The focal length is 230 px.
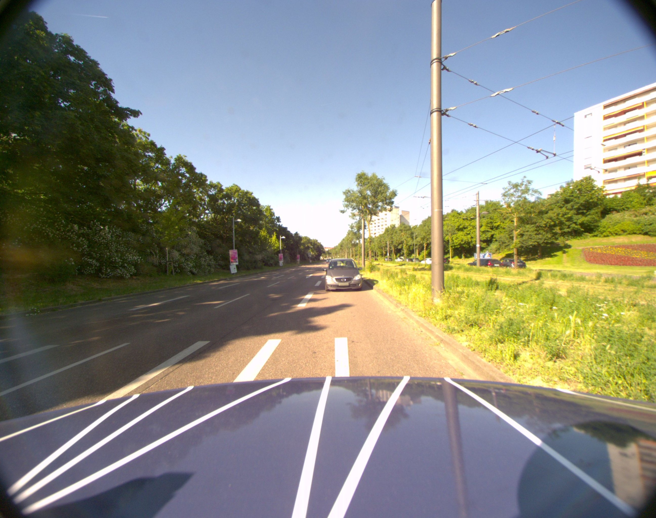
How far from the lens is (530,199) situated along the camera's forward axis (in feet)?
65.0

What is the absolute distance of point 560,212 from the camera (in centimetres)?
3054

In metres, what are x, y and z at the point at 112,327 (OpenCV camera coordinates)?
(-5.94, 1.82, 6.31)

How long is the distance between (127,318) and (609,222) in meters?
55.7

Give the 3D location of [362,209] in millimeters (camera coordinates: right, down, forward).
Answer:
(2943, -4619, 20347)

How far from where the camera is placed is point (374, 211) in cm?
1783

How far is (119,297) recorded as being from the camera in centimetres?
1109

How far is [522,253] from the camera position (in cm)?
3908

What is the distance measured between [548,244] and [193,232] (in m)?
45.1

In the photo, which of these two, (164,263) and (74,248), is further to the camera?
(164,263)

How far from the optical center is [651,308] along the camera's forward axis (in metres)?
5.42

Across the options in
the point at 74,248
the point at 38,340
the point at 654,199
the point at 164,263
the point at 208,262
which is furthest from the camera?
the point at 654,199

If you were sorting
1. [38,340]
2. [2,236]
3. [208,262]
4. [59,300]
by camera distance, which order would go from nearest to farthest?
1. [38,340]
2. [59,300]
3. [2,236]
4. [208,262]

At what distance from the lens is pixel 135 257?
1650 centimetres

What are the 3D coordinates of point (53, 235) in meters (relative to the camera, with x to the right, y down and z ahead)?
(-14.71, -1.42, 12.30)

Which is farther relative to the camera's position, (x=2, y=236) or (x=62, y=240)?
(x=62, y=240)

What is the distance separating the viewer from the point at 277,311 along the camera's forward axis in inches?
301

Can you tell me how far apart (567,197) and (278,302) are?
157ft

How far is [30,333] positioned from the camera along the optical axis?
603cm

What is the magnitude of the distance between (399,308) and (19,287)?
16.5m

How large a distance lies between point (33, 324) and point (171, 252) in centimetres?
1563

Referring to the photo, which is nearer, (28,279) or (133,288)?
(28,279)

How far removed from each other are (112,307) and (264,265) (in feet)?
117
